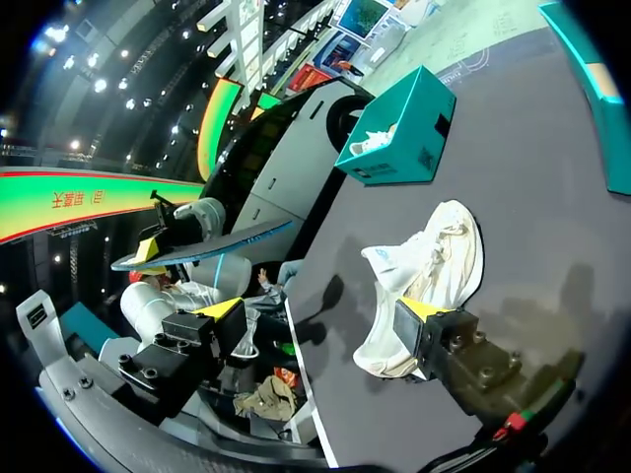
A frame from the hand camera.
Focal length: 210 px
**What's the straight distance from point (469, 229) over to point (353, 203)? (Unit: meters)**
Roughly 0.567 m in a straight line.

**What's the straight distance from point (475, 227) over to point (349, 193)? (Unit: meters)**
Roughly 0.652 m in a straight line.

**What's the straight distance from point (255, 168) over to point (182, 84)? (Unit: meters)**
Roughly 4.879 m in a straight line.

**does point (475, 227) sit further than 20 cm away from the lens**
yes

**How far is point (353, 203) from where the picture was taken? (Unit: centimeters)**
Point (353, 203) sits about 79.6 cm away.

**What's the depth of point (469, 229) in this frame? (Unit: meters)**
Looks like 0.244 m.

